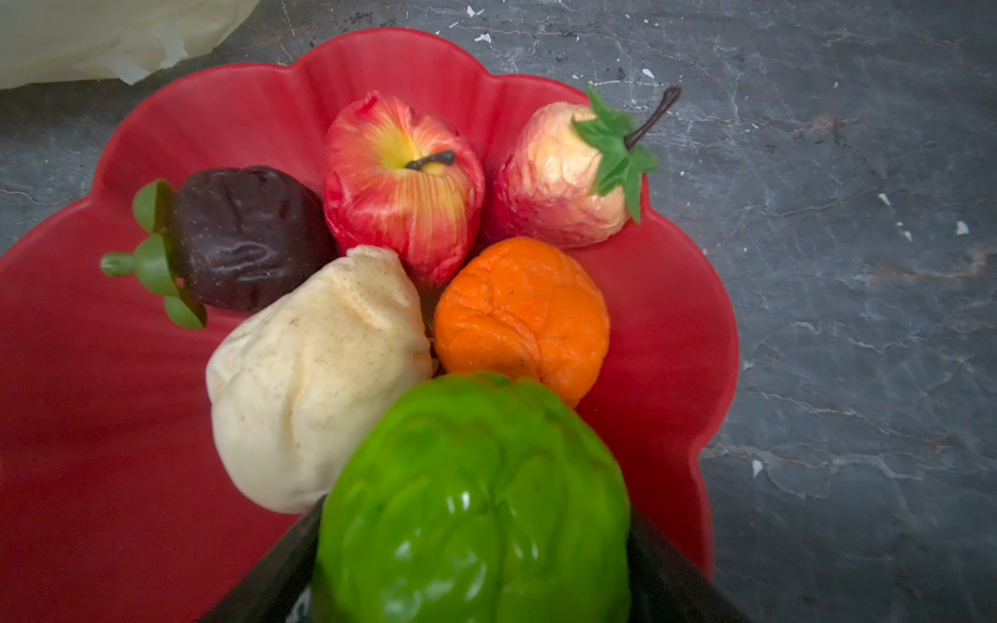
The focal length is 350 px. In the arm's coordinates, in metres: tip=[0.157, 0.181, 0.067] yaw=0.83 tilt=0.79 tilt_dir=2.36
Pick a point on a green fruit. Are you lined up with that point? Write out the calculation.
Green fruit: at (475, 486)
Where the gripper would land if lowered straight down: (473, 510)
Gap right in the picture ~ 0.000 m
Gap up in the picture ~ 0.009 m
Picture right, in the arm's axes = (cos(yaw), sin(yaw)) = (cos(0.83), sin(0.83)) = (0.675, 0.738)
Picture up, in the arm's axes = (-sin(yaw), cos(yaw)) = (-0.738, 0.675)
Move = gap right * picture right + gap up * picture up = 0.000 * (0.675, 0.738) + 0.009 * (-0.738, 0.675) = (-0.007, 0.006) m
Target = tip + move = (0.157, 0.181) + (-0.007, 0.006) = (0.150, 0.187) m
Distance to move = sqrt((-0.007)**2 + 0.006**2) = 0.009 m
Lined up (within 0.02 m)? 0.009 < 0.02, so yes
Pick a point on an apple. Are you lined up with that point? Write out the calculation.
Apple: at (402, 184)
Where the gripper would land if lowered straight down: (473, 510)
Gap right in the picture ~ -0.023 m
Gap up in the picture ~ 0.092 m
Picture right, in the arm's axes = (cos(yaw), sin(yaw)) = (cos(0.83), sin(0.83)) = (0.675, 0.738)
Picture up, in the arm's axes = (-sin(yaw), cos(yaw)) = (-0.738, 0.675)
Move = gap right * picture right + gap up * picture up = -0.023 * (0.675, 0.738) + 0.092 * (-0.738, 0.675) = (-0.083, 0.045) m
Target = tip + move = (0.157, 0.181) + (-0.083, 0.045) = (0.074, 0.226) m
Distance to move = sqrt((-0.083)**2 + 0.045**2) = 0.094 m
Lined up (within 0.02 m)? 0.094 >= 0.02, so no
